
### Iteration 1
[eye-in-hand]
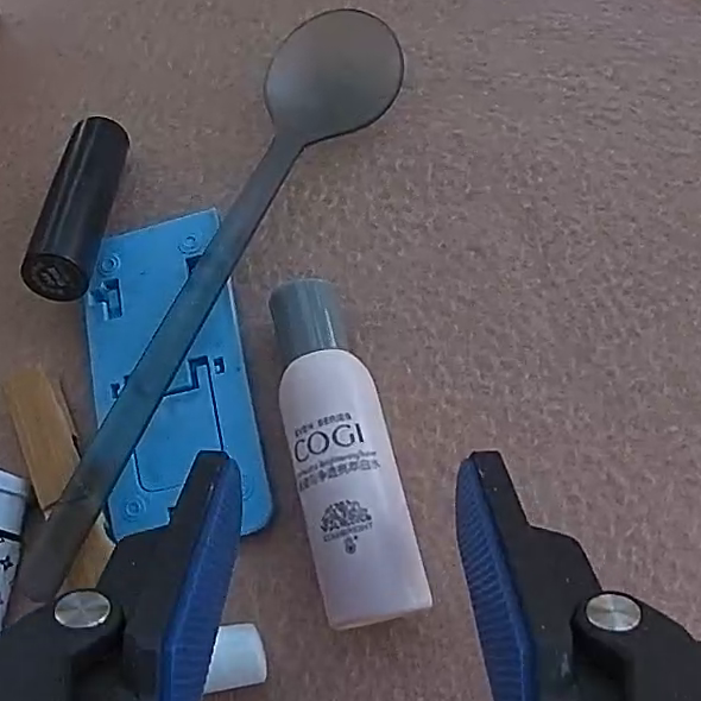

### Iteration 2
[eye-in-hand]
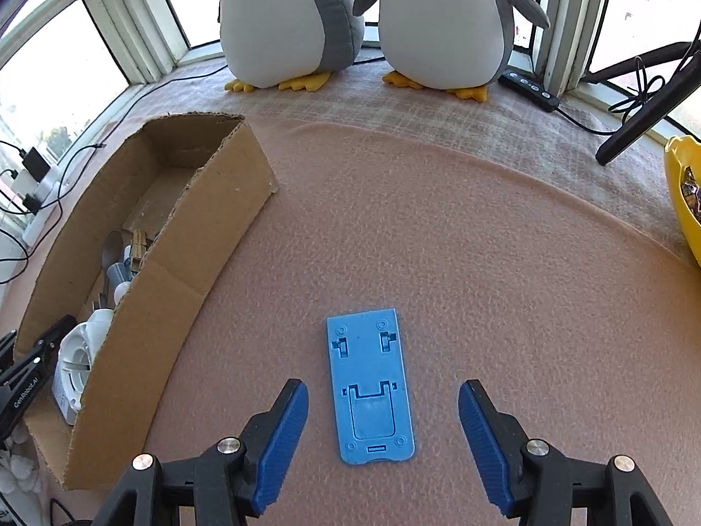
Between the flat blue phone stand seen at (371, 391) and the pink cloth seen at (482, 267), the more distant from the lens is the pink cloth.
